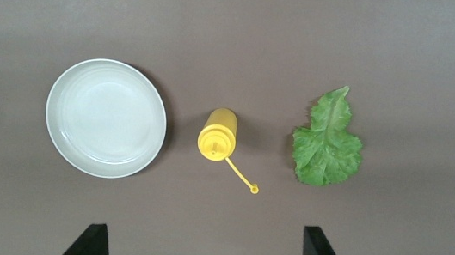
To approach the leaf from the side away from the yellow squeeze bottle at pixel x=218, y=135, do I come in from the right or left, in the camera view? Right.
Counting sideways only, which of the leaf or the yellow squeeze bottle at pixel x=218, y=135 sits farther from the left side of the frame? The leaf.
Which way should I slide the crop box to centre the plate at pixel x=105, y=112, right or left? Left.
